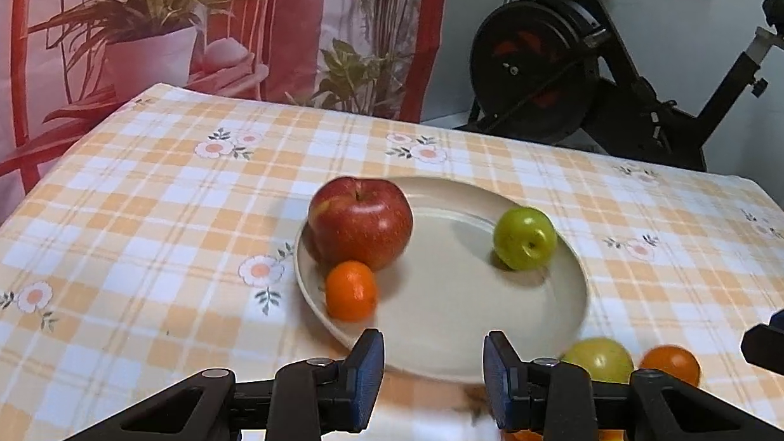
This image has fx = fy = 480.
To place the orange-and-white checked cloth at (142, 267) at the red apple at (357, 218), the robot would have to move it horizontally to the right in the image.
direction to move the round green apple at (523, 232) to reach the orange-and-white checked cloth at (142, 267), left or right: left
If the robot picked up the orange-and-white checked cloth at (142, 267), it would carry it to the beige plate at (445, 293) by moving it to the right in the frame.
